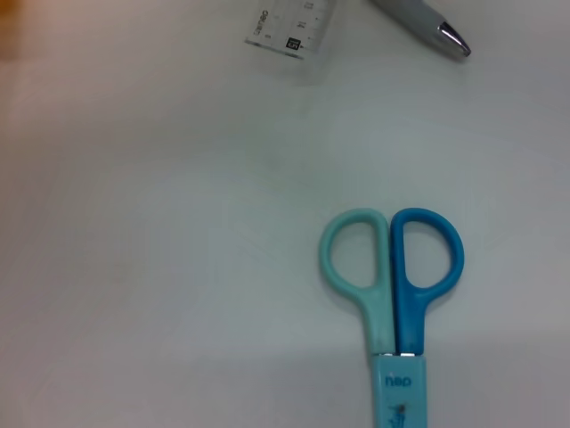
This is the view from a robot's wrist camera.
Is the distance from the camera to the spot at pixel (255,269) greater than the distance to the spot at pixel (15,31)?
=> No
Is the distance from the camera to the spot at pixel (521,93) greater than the distance to the spot at pixel (493,415)?
=> Yes
What's the spatial distance between the spot at pixel (15,31) and the spot at pixel (521,93) in cm? A rough figure will do. Digits only.
=> 23
